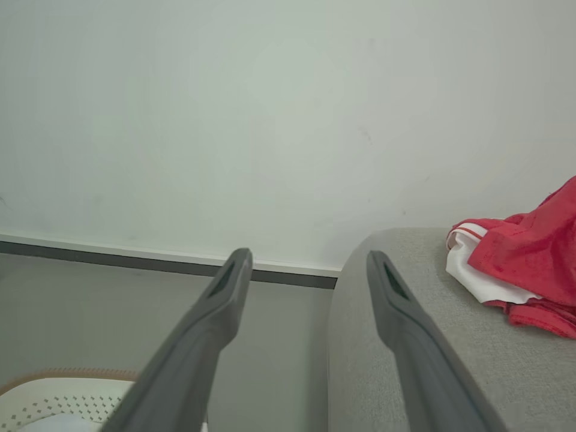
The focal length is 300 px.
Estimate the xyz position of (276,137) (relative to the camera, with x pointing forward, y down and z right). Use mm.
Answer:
(645, -166, -23)

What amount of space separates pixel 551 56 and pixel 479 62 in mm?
134

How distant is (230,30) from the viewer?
0.57m

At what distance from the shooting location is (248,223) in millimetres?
748

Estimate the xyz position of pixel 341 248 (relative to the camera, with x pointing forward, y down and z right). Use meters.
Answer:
(0.751, 0.085, 0.139)

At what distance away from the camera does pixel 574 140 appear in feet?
1.84

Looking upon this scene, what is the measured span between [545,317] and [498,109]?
1.600 ft

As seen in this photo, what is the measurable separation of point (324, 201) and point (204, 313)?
0.63 metres

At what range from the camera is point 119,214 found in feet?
2.55

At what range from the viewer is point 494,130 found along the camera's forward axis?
1.899 feet

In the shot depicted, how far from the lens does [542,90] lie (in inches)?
21.04

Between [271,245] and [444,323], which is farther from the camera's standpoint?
[271,245]

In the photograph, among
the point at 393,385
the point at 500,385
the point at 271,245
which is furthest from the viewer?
the point at 271,245

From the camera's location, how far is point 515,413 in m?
0.18

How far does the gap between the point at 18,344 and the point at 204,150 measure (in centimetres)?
56.5

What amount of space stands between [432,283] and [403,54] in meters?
0.44

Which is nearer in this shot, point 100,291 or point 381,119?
point 381,119

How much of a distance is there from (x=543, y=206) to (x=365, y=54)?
425 millimetres

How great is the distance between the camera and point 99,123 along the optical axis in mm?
677

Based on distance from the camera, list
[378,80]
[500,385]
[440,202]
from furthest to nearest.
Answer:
[440,202], [378,80], [500,385]

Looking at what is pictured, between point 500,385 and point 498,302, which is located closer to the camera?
point 500,385

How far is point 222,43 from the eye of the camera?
58.0cm

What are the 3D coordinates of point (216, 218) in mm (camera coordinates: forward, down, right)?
(750, 6, -178)
